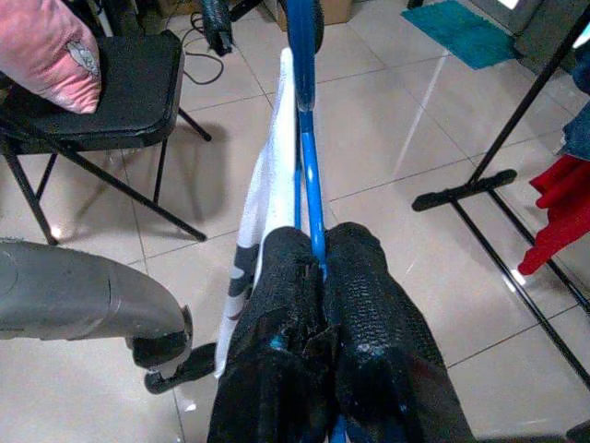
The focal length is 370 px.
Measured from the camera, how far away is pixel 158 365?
0.59m

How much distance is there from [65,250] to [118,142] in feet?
1.56

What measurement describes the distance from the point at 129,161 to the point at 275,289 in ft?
4.20

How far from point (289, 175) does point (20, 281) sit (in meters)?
0.34

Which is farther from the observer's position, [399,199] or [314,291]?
[399,199]

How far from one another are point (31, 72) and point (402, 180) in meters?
1.02

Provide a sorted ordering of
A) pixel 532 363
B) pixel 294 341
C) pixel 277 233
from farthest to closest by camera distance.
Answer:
pixel 532 363 > pixel 277 233 > pixel 294 341

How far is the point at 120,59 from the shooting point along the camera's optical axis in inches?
35.71

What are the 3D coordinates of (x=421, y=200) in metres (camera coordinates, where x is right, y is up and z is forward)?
(0.383, 0.048, 1.133)

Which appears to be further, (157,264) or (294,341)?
(157,264)

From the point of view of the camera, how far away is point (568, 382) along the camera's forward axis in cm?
90.3

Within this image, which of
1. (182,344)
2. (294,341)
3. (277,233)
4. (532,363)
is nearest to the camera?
(294,341)

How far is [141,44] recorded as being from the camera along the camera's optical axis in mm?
949

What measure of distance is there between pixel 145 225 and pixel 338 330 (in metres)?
1.08

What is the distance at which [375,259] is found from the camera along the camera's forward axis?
7.7cm

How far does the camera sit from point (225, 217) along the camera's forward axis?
108.9 cm

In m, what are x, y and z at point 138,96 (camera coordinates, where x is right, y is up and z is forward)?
(-0.363, 0.275, 0.842)

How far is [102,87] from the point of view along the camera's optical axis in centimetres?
85.0

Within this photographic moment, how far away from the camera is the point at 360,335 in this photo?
0.06 metres

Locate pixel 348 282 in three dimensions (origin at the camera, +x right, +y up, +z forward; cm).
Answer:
(1.0, -1.3, 7.0)

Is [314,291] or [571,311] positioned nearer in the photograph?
[314,291]

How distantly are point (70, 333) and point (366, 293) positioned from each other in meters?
0.45

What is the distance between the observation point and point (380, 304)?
64 mm
